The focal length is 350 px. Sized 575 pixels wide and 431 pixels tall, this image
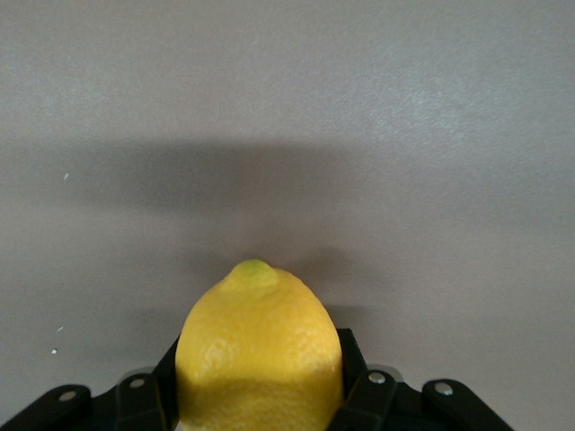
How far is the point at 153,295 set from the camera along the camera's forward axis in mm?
174

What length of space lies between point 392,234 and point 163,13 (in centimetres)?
13.8

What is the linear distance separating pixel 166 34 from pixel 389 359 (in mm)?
182

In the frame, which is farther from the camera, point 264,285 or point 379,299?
point 379,299

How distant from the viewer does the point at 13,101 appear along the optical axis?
0.16 metres

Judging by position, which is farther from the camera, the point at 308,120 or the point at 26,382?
the point at 26,382

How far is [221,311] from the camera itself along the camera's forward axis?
0.12 meters

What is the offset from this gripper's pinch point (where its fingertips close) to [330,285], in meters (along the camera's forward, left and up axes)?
(0.002, -0.030, 0.027)

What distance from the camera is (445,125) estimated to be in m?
0.15

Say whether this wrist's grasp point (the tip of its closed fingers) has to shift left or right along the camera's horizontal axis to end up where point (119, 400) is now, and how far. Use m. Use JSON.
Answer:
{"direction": "left", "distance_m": 0.039}

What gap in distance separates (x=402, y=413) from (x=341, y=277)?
71 mm

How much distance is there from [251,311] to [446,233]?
0.10 meters

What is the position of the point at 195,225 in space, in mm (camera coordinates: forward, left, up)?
(165, 45, -4)

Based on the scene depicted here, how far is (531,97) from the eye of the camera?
143 mm

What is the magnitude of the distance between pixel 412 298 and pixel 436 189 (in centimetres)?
5.3

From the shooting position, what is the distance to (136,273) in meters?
0.17

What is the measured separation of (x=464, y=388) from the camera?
10.2 centimetres

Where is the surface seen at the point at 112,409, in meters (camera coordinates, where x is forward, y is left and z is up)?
(0.103, 0.053, -0.058)

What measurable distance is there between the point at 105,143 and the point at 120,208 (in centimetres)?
3.1

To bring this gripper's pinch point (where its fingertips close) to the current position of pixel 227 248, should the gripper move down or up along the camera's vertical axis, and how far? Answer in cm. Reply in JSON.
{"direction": "up", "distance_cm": 4.5}

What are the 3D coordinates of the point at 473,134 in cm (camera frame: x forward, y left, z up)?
(14.7, -7.8, 3.5)

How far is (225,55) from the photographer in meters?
0.15

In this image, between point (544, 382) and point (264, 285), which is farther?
point (544, 382)

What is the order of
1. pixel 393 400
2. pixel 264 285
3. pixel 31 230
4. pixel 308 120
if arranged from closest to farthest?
1. pixel 393 400
2. pixel 264 285
3. pixel 308 120
4. pixel 31 230

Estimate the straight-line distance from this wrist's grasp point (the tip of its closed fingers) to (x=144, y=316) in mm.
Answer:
65

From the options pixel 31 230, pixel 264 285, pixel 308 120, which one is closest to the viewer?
pixel 264 285

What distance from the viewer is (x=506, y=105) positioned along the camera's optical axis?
0.472 ft
